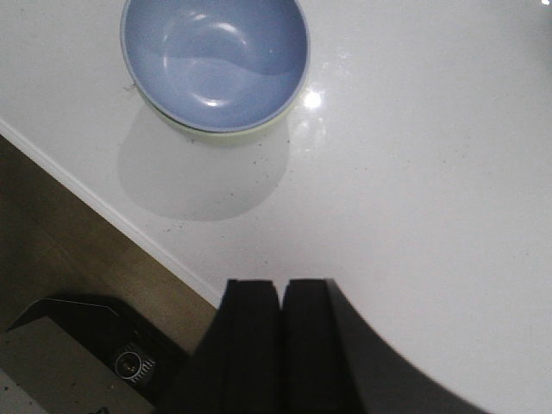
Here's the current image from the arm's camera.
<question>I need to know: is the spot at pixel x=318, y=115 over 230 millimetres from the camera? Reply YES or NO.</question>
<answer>YES.</answer>
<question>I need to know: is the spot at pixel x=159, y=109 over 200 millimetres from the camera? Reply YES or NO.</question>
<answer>YES.</answer>
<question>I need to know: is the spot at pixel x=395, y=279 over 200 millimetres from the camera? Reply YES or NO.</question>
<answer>YES.</answer>
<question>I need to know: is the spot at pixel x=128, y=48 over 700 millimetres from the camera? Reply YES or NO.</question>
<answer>NO.</answer>
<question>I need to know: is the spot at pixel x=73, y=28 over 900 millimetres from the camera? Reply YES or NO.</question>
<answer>NO.</answer>
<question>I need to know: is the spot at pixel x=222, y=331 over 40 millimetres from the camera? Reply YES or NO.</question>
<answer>YES.</answer>
